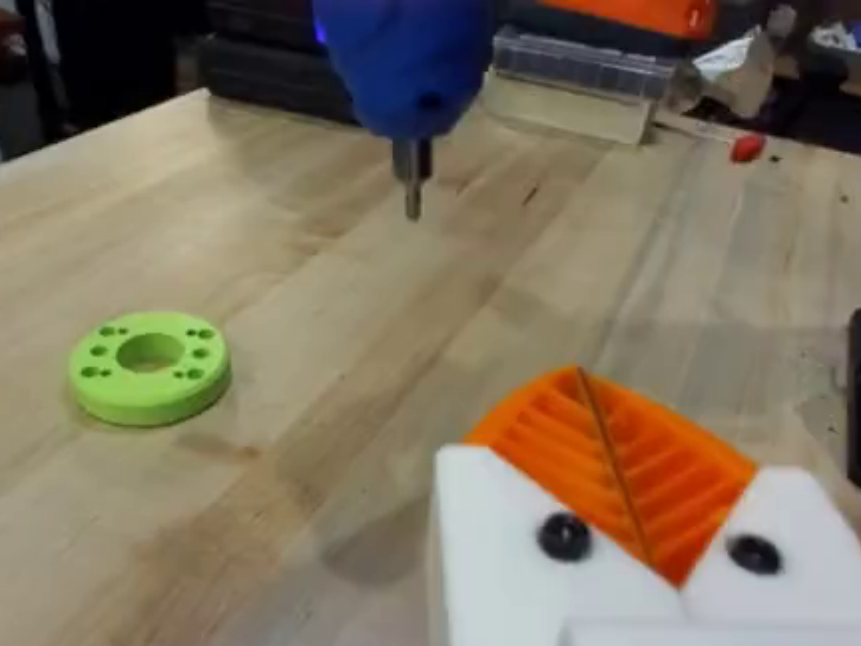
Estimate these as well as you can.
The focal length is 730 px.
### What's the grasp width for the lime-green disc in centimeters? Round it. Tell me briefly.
Around 9 cm across.

